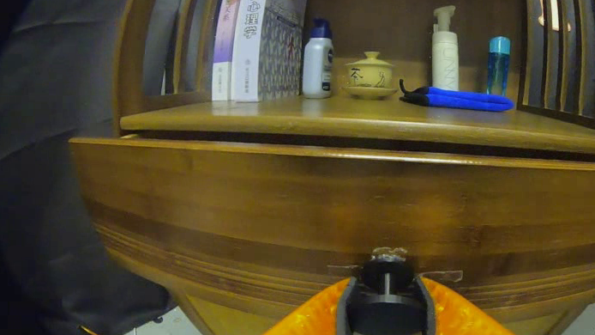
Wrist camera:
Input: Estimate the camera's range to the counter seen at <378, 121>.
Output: ~0.180 m
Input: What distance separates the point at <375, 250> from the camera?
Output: ~0.140 m
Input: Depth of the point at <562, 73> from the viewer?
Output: ~0.246 m
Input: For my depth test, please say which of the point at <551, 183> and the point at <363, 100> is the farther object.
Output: the point at <363, 100>
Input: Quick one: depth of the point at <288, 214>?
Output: ~0.148 m
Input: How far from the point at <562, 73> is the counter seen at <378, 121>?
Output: ~0.345 m
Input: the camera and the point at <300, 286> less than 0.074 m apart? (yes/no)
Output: no
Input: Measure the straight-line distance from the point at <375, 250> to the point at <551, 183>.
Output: ~0.105 m
